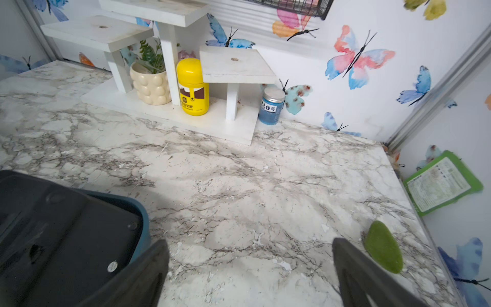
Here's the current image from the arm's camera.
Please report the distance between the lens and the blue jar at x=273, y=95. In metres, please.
0.465 m.
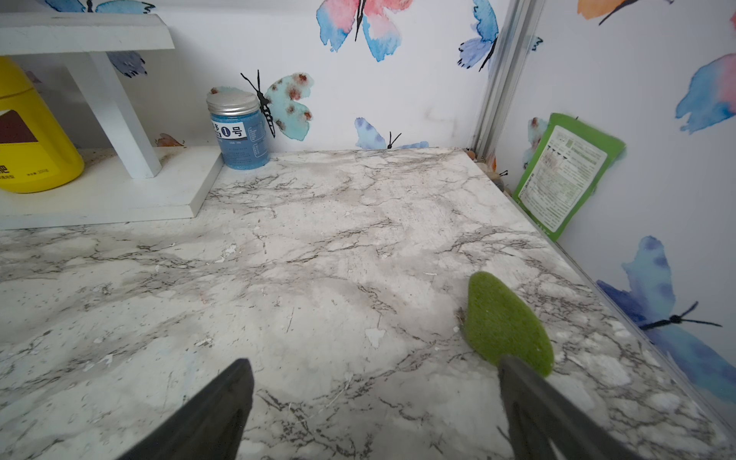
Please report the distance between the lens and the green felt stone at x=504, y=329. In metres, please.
0.179 m.
